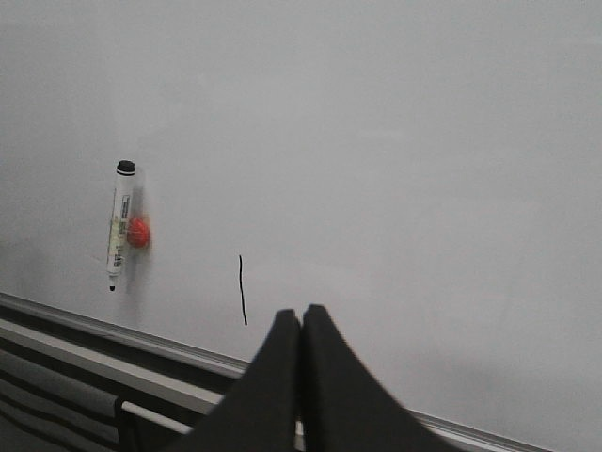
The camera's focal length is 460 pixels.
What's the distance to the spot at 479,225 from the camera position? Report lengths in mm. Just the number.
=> 290
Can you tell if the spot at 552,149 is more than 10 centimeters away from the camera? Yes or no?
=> yes
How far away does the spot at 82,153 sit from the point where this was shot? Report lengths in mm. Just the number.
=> 457
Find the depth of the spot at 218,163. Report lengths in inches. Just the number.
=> 14.8
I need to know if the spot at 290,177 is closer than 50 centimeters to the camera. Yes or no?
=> yes
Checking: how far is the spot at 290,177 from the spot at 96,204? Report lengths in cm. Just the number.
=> 23.5
